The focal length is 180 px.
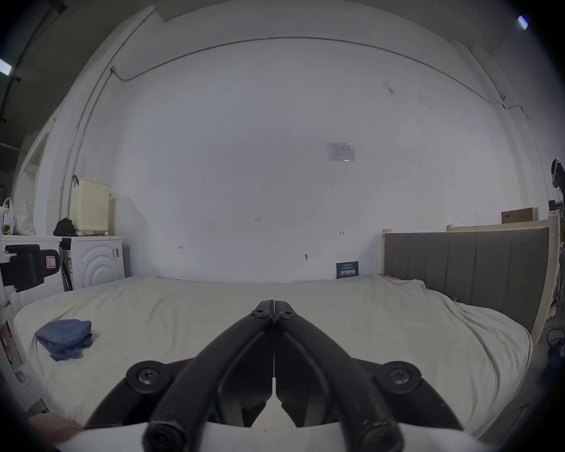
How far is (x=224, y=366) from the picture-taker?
0.050 m

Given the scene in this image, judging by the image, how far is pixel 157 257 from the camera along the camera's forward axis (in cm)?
127.7

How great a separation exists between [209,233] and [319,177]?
0.913 metres

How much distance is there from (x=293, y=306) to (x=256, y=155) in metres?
1.061

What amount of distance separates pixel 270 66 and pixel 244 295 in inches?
78.45

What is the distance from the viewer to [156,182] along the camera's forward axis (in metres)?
1.293

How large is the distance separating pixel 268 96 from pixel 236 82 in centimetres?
37.0

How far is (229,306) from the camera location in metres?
0.768

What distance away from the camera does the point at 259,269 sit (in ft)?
4.144

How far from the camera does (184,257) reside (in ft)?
4.169

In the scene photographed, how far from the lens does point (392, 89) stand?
4.399ft

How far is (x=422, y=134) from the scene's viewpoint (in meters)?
1.316

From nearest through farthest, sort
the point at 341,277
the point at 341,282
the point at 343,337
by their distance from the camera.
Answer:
the point at 343,337 → the point at 341,282 → the point at 341,277

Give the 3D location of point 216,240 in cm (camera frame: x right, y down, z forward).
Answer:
(-48.4, 11.0, 127.2)

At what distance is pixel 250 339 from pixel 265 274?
123.4 cm

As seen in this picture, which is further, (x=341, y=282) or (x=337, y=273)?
(x=337, y=273)

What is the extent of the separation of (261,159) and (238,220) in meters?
0.485

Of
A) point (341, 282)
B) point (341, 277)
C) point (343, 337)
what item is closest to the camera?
point (343, 337)

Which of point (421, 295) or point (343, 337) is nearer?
point (343, 337)

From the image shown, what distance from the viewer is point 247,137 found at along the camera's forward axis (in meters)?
1.292

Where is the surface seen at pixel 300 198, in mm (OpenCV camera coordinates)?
(126, -199, 1282)

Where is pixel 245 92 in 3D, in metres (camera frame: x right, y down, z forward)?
(-0.315, -1.186, 1.305)
